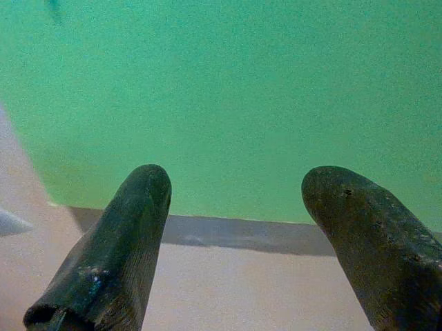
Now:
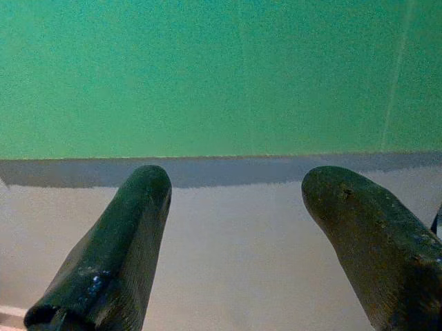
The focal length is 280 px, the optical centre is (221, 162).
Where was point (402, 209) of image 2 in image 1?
on the gripper
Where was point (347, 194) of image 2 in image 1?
on the gripper
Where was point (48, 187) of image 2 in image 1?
hidden
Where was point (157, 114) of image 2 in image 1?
hidden
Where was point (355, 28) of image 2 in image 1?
out of view
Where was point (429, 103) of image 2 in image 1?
out of view
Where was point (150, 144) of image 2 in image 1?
hidden
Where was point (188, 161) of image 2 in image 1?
hidden
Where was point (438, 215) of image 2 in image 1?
out of view
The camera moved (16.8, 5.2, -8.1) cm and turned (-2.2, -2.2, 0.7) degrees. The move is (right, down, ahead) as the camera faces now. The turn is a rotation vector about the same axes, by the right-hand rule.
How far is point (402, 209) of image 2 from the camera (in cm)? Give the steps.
Match in image 1: it moves with the camera, so can't triangulate
Estimated depth ≈ 6.9 cm
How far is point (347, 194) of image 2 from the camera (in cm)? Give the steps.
Match in image 1: it moves with the camera, so can't triangulate
Estimated depth ≈ 7.9 cm
